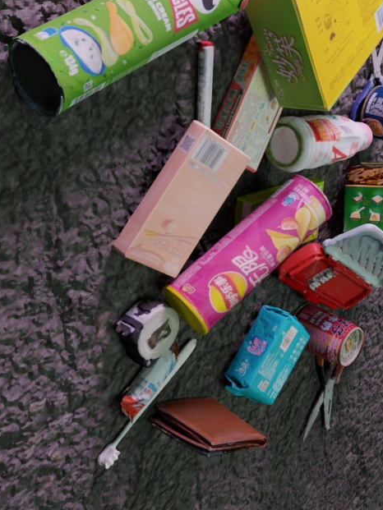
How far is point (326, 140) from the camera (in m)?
0.942
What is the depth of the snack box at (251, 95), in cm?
86.7
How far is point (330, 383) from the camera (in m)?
1.244
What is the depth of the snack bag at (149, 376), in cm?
87.1
